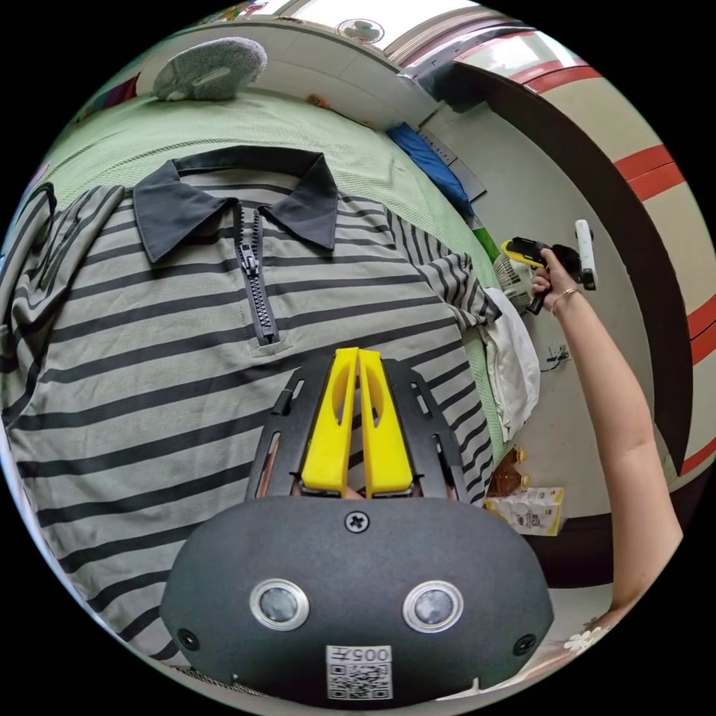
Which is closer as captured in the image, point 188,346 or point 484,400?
point 188,346

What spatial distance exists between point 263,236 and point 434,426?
0.740 ft

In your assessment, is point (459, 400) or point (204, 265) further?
point (459, 400)

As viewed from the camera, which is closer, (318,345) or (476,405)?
(318,345)

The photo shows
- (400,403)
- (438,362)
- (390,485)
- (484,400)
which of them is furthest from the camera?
(484,400)

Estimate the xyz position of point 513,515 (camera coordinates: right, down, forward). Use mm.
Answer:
(947, 937, 895)

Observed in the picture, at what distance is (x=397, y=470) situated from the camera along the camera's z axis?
0.067 m

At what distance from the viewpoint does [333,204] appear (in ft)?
0.811

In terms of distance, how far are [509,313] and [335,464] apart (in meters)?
0.646

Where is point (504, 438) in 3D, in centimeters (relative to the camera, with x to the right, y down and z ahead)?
(33.1, 17.0, 40.3)

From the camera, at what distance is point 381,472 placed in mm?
66

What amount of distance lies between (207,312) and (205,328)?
14 mm

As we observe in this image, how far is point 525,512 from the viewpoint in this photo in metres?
0.825

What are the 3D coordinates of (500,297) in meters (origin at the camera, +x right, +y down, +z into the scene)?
(0.398, -0.190, 0.505)

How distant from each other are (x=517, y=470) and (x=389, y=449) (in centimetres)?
144.1

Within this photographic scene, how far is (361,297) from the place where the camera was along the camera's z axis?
0.739ft

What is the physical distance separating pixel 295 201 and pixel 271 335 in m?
0.190

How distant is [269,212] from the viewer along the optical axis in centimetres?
18.5

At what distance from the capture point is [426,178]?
0.729 meters

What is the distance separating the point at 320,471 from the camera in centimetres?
6.5

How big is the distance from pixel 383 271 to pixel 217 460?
0.265 meters

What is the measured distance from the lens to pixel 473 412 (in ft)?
0.979

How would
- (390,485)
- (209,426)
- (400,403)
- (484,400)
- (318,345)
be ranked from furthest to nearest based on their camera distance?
(484,400)
(318,345)
(209,426)
(400,403)
(390,485)
